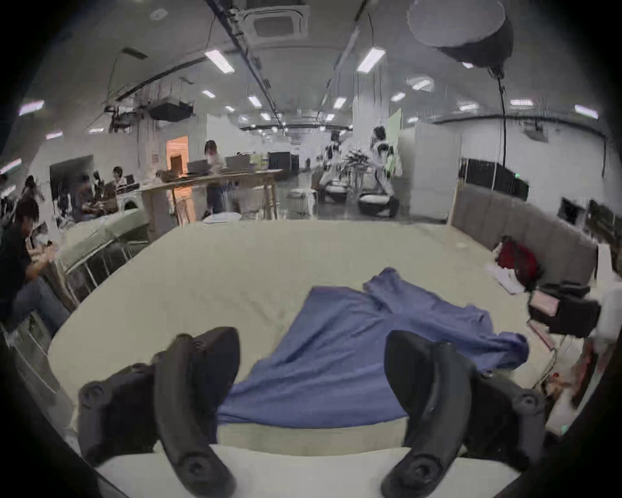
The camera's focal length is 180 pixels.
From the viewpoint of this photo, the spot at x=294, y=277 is 57.2 centimetres away.
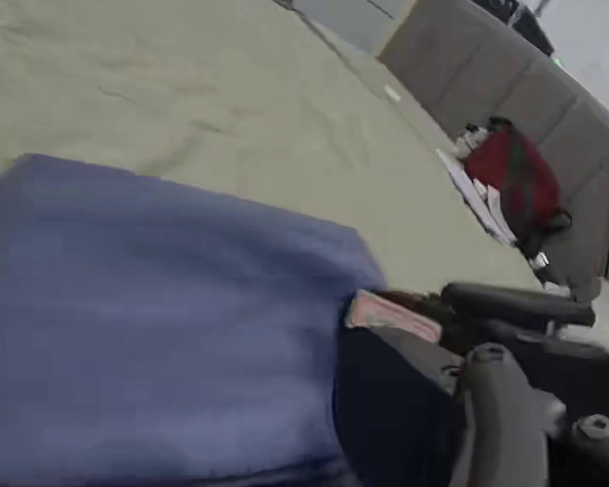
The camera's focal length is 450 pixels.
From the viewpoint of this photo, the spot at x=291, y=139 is 49.2 centimetres away.
